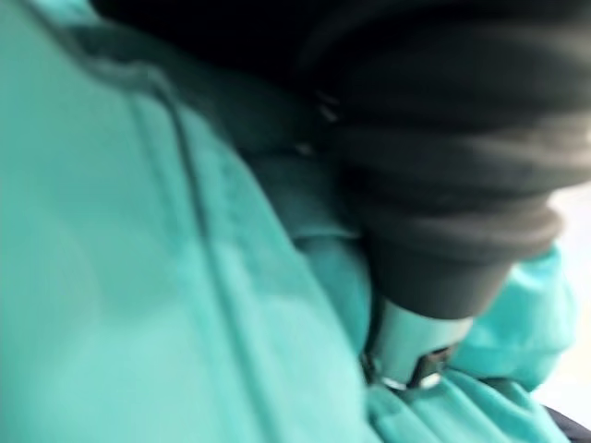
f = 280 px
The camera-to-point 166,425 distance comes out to 7 cm.
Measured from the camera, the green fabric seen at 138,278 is 8 cm away.
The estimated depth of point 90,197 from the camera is 8 cm.
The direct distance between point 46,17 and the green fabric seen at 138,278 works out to 8 cm.
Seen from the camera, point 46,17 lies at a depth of 8 cm.
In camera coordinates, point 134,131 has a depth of 9 cm.
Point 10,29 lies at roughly 7 cm from the camera.
